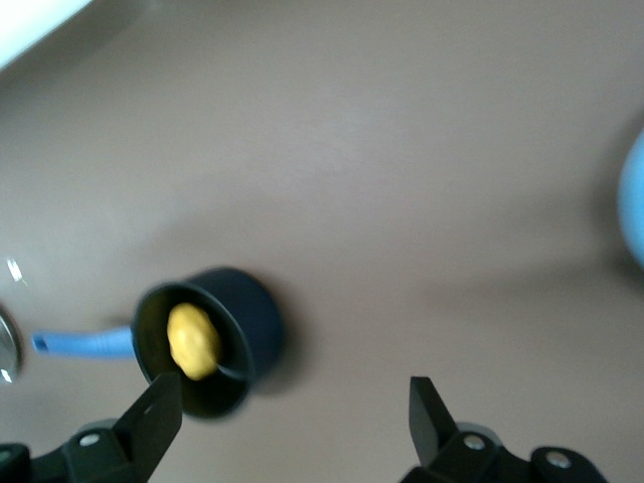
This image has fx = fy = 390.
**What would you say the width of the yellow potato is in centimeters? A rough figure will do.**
The yellow potato is roughly 6 centimetres across.

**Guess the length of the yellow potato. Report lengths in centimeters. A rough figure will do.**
Based on the photo, the length of the yellow potato is estimated at 10 centimetres.

